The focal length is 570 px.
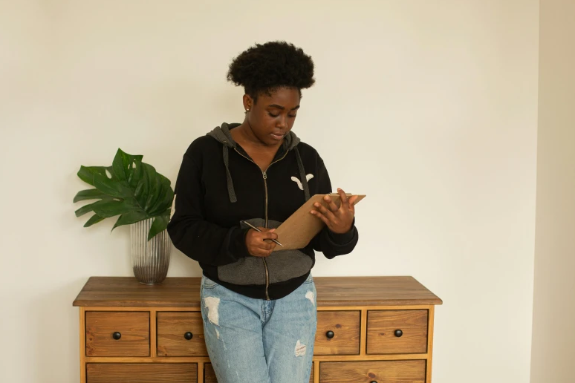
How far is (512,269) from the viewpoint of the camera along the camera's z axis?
283cm

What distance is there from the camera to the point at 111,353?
225cm

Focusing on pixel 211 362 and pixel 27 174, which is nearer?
pixel 211 362

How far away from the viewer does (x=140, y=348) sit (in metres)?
2.25

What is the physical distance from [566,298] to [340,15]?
1.67 m

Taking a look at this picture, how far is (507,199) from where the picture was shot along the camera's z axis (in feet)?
9.20

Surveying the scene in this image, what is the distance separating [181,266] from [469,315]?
143 centimetres

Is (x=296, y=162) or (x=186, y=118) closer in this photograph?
(x=296, y=162)

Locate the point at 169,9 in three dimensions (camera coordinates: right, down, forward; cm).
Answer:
(-54, -83, 259)

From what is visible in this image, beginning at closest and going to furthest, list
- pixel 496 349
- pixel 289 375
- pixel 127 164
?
pixel 289 375 < pixel 127 164 < pixel 496 349

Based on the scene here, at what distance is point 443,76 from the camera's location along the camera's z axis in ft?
8.95

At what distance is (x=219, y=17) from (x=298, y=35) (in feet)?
1.22

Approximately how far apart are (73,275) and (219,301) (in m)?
1.04

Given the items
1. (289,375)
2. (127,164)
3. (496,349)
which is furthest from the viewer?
(496,349)

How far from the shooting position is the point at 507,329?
112 inches

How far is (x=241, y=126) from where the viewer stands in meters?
2.01

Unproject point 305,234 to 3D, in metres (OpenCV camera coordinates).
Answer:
(0.06, 0.14, 1.88)

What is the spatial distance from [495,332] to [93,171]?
2.07m

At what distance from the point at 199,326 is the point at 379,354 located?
746mm

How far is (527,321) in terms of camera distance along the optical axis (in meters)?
2.84

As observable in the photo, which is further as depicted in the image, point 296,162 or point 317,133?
point 317,133

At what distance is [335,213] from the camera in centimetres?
180

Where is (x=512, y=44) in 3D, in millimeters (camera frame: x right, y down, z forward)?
(1089, -715, 2755)
